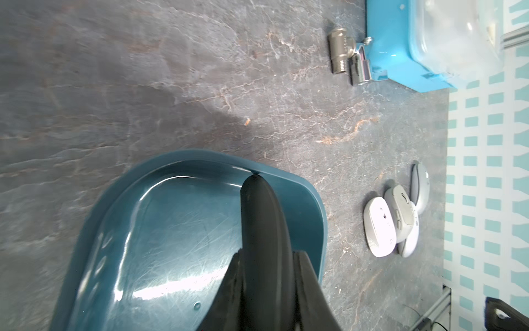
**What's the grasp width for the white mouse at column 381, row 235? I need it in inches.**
2.0 in

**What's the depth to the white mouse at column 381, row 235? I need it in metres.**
0.303 m

